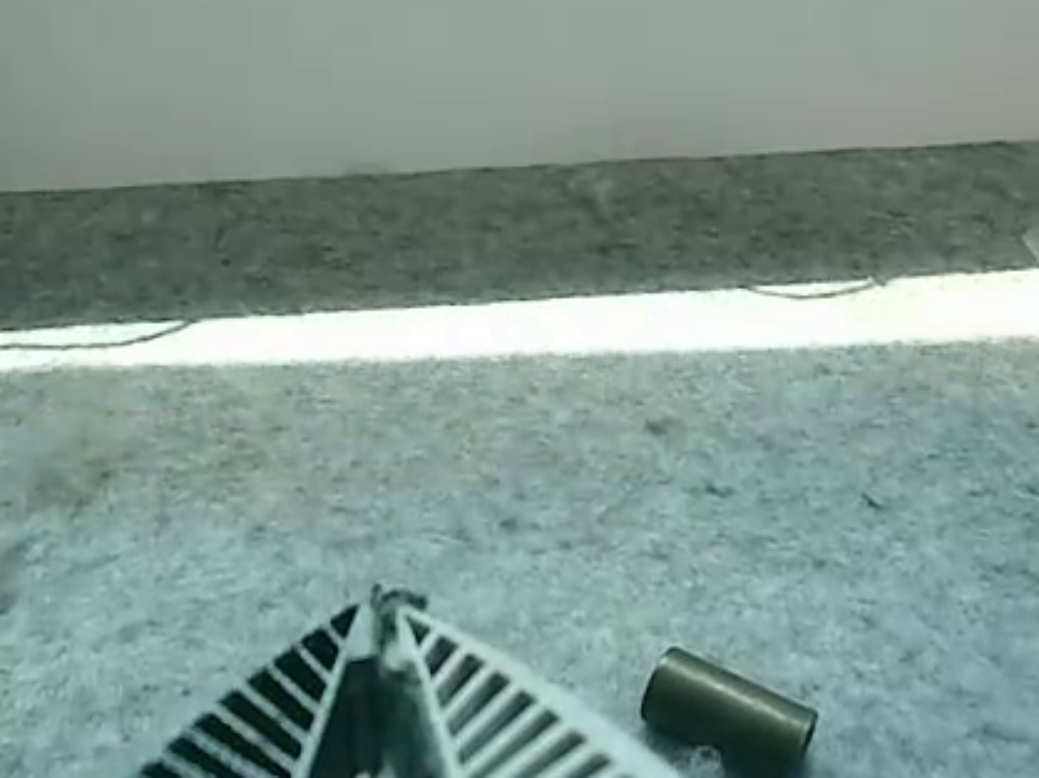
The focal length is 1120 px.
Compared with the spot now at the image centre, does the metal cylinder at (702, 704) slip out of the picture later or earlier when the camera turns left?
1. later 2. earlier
2

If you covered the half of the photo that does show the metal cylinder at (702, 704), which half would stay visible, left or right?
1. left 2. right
1

